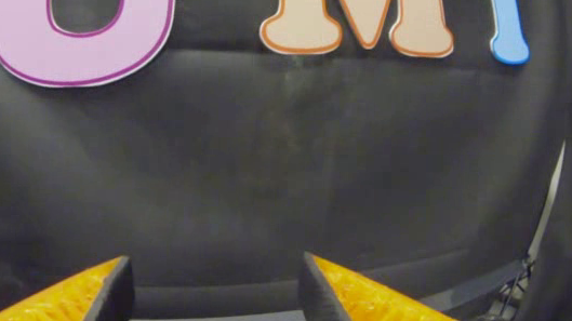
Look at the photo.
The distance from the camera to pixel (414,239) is 53.4 centimeters.
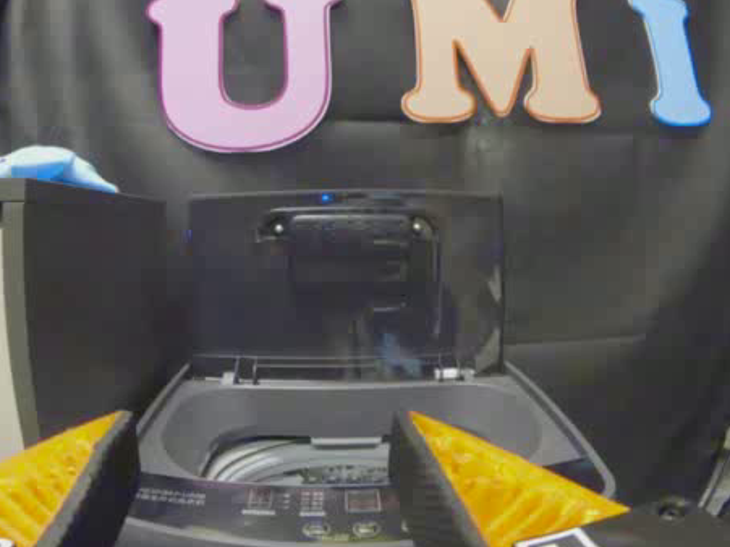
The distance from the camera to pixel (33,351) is 27.8 centimeters.
